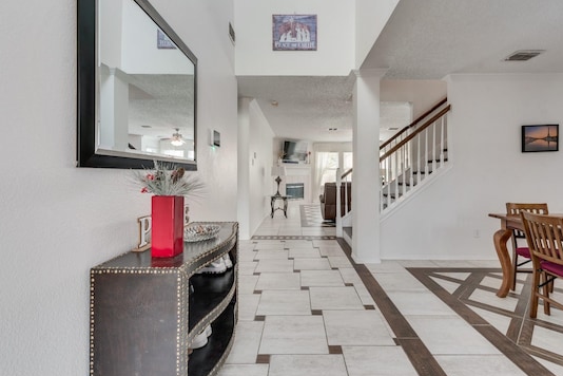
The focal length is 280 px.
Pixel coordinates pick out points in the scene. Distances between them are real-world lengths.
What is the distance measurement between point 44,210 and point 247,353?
5.03 feet

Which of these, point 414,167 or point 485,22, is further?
point 414,167

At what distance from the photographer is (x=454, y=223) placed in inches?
156

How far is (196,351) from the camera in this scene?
1.76 m

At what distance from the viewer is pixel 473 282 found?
311cm

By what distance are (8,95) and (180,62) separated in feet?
4.40

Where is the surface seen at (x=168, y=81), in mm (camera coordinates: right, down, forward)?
(-733, -694, 1841)

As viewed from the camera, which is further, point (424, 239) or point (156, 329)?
point (424, 239)

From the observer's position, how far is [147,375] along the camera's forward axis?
3.97ft

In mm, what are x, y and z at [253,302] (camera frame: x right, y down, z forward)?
(-252, 1060, 2705)

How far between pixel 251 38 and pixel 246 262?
10.3 feet

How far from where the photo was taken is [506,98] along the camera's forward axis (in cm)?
385

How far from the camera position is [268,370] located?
1797mm

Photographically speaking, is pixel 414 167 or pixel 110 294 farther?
pixel 414 167

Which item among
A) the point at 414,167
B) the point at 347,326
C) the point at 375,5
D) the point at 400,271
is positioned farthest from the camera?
the point at 414,167

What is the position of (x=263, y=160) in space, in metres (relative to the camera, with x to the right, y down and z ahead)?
(-0.47, -0.76, 7.47)

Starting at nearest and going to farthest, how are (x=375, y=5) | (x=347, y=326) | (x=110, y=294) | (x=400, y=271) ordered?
(x=110, y=294) → (x=347, y=326) → (x=375, y=5) → (x=400, y=271)

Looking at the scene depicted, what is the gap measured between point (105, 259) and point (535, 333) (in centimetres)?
290

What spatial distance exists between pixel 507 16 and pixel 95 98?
129 inches

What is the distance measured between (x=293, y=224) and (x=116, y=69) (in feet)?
19.6

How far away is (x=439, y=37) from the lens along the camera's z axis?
279 centimetres

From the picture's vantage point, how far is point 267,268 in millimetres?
3650

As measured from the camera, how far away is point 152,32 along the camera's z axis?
1.65 metres
